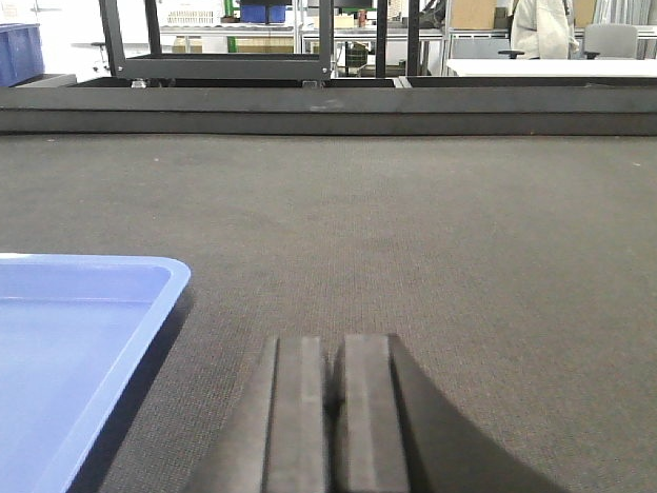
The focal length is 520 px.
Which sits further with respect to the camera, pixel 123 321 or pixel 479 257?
pixel 479 257

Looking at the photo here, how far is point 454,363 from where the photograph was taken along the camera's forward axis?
0.353 metres

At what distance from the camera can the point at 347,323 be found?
39.4 centimetres

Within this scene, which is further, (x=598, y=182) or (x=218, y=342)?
(x=598, y=182)

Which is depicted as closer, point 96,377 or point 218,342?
point 96,377

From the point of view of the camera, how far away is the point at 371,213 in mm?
595

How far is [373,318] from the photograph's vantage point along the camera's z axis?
400 mm

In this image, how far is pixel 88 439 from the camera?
25.3cm

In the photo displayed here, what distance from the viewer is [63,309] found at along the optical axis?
405 millimetres

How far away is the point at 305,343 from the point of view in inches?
4.14

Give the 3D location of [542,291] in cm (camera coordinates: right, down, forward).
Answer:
(17.8, 3.7, 43.7)

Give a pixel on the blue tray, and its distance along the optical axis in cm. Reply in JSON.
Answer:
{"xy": [65, 342], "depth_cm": 36.8}

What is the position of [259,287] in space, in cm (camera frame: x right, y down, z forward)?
(-5.9, 3.5, 44.5)

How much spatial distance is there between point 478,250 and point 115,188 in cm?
45.8

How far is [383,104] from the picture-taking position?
87.7 centimetres

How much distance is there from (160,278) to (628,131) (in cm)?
81.7

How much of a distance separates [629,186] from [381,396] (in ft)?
2.269

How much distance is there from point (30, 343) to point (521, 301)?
1.204 ft
